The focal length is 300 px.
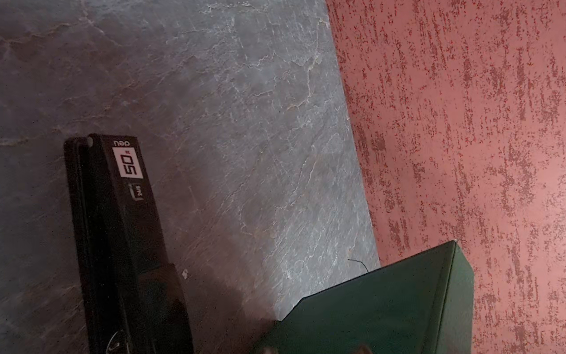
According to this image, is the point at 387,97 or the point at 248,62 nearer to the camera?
the point at 248,62

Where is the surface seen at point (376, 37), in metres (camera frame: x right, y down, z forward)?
(0.190, -0.260, 0.594)

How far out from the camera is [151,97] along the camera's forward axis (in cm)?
25.7

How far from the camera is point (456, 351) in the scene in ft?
0.46

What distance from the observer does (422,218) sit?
658 millimetres

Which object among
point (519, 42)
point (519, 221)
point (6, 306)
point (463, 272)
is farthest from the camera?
point (519, 221)

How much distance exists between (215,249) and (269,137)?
150 mm

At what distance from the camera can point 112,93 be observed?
23.2 cm

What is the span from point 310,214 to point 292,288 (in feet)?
0.35

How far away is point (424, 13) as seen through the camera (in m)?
0.54

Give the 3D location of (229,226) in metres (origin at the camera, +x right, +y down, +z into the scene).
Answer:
(-0.052, 0.048, 0.307)

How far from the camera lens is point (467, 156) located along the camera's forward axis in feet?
1.87

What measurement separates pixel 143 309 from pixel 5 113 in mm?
127

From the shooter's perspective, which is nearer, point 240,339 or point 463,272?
point 463,272

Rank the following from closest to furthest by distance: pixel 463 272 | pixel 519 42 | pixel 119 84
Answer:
pixel 463 272 < pixel 119 84 < pixel 519 42

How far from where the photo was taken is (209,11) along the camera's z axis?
0.32 m

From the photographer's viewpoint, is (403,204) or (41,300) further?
(403,204)

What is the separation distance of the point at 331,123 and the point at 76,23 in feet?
1.27

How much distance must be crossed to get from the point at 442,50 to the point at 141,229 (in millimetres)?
575

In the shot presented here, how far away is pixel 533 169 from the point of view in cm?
51.6

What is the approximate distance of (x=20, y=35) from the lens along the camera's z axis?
0.20 m

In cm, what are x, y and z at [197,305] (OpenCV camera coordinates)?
(-7.3, 10.7, 26.8)

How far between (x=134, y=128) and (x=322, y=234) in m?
0.31
